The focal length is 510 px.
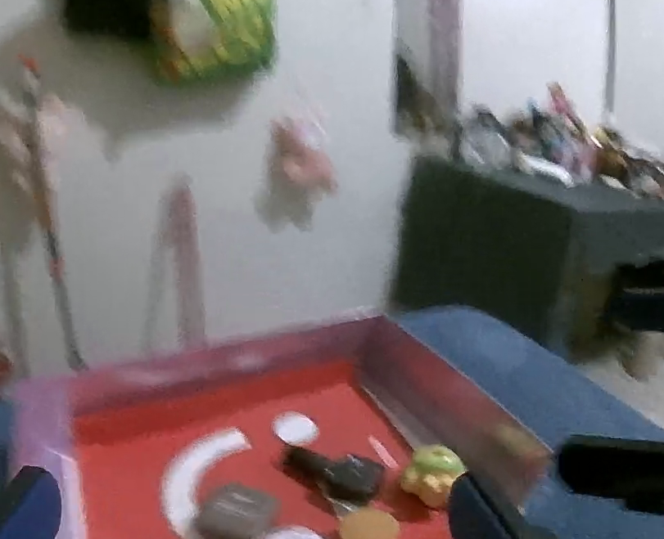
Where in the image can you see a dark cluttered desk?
(543, 229)

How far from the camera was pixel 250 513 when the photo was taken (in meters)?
0.29

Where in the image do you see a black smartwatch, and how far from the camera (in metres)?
[338,472], 0.329 metres

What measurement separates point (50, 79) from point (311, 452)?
117.5 centimetres

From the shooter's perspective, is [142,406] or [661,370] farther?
[661,370]

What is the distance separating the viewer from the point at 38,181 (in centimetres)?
104.5

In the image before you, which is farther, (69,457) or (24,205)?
(24,205)

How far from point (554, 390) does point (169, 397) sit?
377 mm

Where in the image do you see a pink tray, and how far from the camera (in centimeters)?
(453, 384), 37.7 centimeters

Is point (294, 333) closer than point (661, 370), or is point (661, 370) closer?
point (294, 333)

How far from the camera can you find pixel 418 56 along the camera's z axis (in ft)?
5.20

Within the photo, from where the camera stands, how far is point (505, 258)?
1.36 meters

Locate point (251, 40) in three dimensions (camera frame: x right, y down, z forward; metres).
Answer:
(-0.179, -0.576, 1.161)

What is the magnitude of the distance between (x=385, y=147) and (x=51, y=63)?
1045mm

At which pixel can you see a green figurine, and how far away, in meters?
(432, 472), 0.316 meters

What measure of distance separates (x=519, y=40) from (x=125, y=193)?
1573mm

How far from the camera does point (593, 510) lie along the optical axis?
0.32 meters

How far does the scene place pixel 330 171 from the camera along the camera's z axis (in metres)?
1.47

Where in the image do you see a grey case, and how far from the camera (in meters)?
[236,513], 0.288 meters

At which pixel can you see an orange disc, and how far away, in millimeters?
(368,533), 283 millimeters

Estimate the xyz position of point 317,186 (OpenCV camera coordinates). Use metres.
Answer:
(-0.039, -0.242, 1.468)

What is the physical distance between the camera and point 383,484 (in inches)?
13.44

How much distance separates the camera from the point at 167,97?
1249 millimetres
